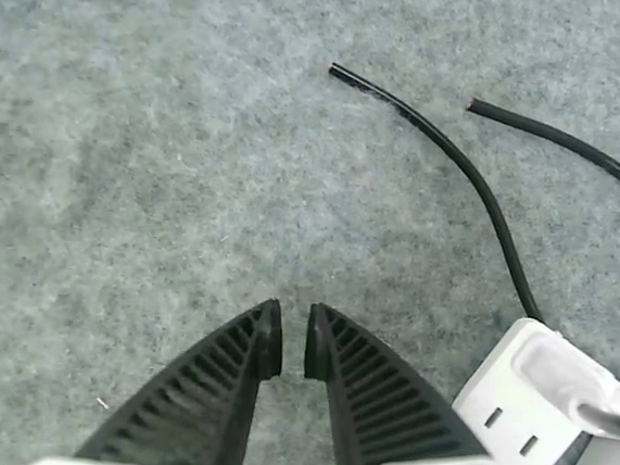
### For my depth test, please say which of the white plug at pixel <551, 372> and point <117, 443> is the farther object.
The white plug at pixel <551, 372>.

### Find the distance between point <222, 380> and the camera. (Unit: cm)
9.2 centimetres.

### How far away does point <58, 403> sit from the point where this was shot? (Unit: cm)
14.5 centimetres.

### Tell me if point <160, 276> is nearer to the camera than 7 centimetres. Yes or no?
No.

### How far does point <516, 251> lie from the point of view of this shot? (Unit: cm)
18.0 centimetres.

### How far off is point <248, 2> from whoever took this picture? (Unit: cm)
18.6 centimetres.

